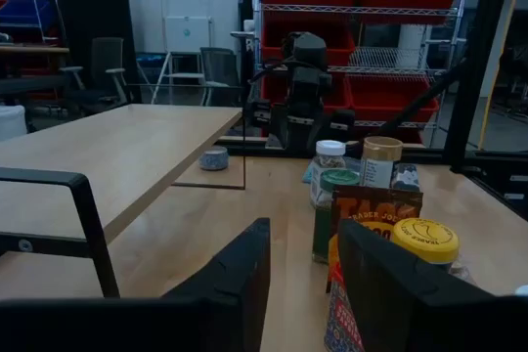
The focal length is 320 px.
If the picture were gradually cropped from its left side, which of the green lid seen at (340, 176) or the yellow lid seen at (423, 236) would survive longer?
=> the yellow lid
Suppose the yellow lid seen at (423, 236) and the white lid seen at (331, 148) swapped positions. From the camera's view, which side of the yellow lid seen at (423, 236) would the white lid seen at (331, 148) sit on, left or right?
=> right
From the camera's perspective, should a hand pushing the green lid seen at (340, 176) sideways toward the gripper start on its left or right side?
=> right
If someone said the green lid seen at (340, 176) is nearer the camera than the yellow lid seen at (423, 236), would they be wrong or right?
=> wrong
